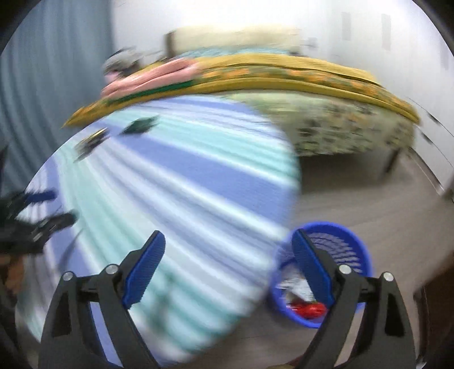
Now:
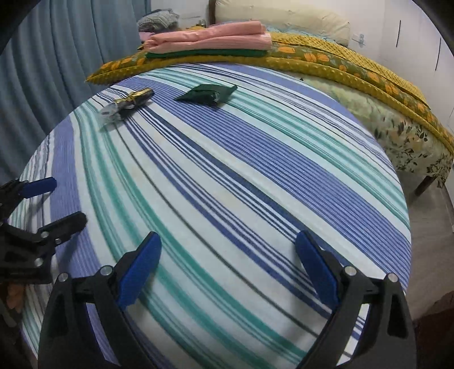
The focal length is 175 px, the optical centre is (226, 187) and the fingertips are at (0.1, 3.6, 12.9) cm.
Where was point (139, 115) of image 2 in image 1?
[98, 149]
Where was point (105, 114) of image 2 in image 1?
[76, 150]
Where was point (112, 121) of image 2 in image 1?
[81, 155]
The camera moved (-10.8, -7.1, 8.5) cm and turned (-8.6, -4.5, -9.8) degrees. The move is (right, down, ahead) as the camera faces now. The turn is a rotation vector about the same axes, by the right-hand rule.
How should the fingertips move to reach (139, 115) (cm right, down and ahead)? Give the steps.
Same point in image 1: (98, 149)
Lens distortion: too large to triangulate
Depth ≈ 21.7 cm
Right of the camera ≈ -12.8 cm
Down from the camera ≈ -10.5 cm
Offset = (right, down, depth) − fingertips = (-12.8, -10.5, 21.7) − (0.1, 3.6, 12.9) = (-12.9, -14.1, 8.8) cm
If I closed now, would that point be between the fingertips? no
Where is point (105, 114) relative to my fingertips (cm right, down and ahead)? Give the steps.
Same point in image 1: (76, 150)
Lens distortion: too large to triangulate
Depth ≈ 18.5 cm
Right of the camera ≈ -17.0 cm
Down from the camera ≈ -10.3 cm
Offset = (right, down, depth) − fingertips = (-17.0, -10.3, 18.5) − (0.1, 3.6, 12.9) = (-17.1, -13.9, 5.6) cm
If I closed now, would that point be between the fingertips? no
